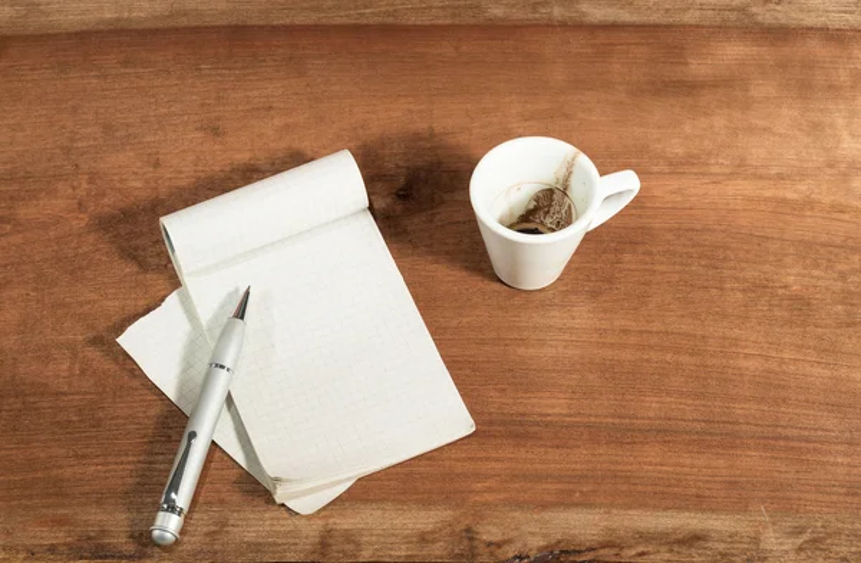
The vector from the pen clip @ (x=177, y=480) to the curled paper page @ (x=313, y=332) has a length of 10.9 centimeters.
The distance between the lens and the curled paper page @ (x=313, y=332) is 72.1 centimeters.
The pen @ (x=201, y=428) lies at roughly 67.3 centimeters from the camera.
